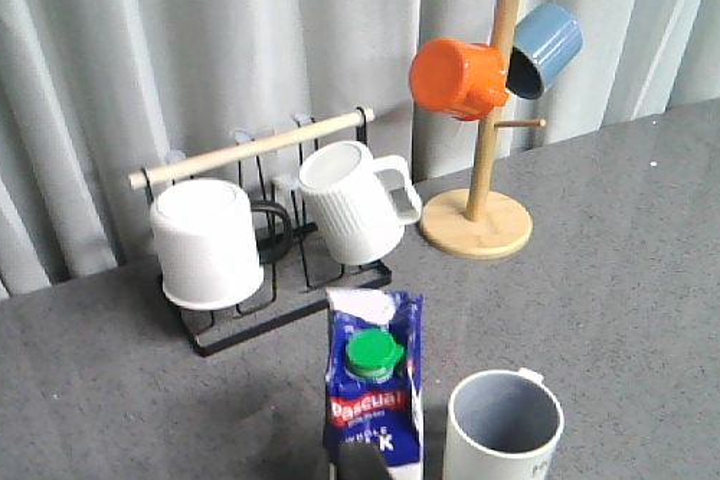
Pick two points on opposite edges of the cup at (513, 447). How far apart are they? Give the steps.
Real size ≈ 7.8 cm
Opposite edges: (445, 442), (553, 451)
Size in the image = √((553 - 445)² + (451 - 442)²) = 108 px
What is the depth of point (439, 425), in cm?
63.4
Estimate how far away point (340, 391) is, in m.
0.44
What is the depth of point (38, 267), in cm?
77.9
